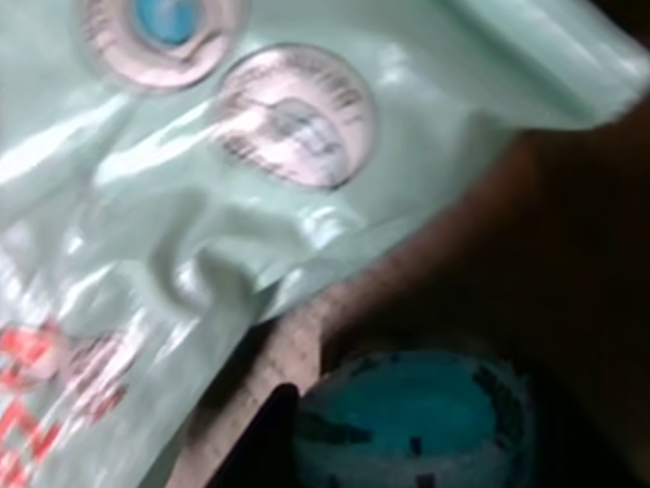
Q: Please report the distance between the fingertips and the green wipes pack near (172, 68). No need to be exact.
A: 0.06 m
